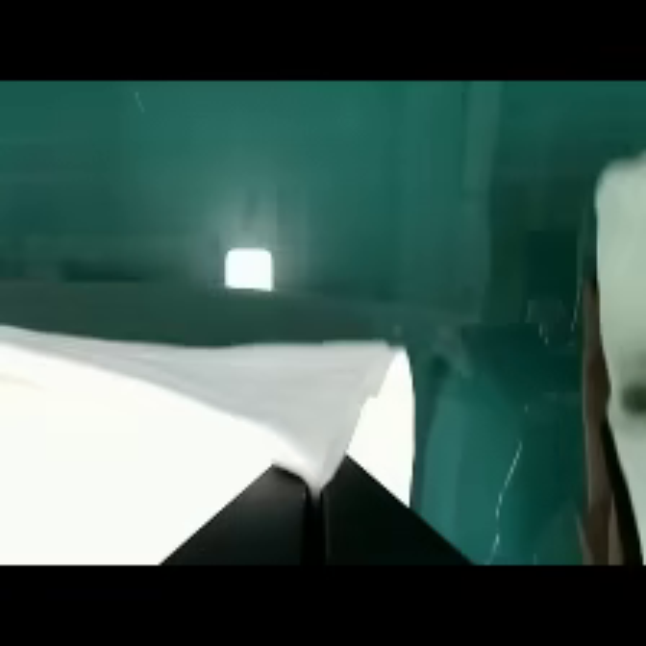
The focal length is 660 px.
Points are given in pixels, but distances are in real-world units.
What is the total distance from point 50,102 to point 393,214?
0.200 meters

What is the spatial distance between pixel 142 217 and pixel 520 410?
218mm

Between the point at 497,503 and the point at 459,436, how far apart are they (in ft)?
0.122

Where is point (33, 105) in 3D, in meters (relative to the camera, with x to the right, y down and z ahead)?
(-0.137, -0.141, 0.369)

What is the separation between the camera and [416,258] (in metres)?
0.319

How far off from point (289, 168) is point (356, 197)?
3.7 centimetres

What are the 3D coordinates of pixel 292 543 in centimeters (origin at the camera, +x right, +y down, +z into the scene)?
(0.2, 3.1, 11.1)

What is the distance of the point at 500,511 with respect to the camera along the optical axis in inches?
12.74

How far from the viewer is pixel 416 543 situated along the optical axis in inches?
4.43

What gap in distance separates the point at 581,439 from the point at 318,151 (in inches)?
7.34

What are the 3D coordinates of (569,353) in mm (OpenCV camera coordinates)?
(133, -3, 304)

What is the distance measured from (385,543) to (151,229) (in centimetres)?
27.8

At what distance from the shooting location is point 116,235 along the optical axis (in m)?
0.363

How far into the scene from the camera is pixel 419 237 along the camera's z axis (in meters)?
0.318

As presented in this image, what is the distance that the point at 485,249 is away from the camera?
0.310 metres

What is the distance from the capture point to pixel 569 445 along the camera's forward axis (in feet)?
1.018

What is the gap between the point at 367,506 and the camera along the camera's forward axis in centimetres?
12.7

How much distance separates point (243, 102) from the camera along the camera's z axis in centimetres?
33.5
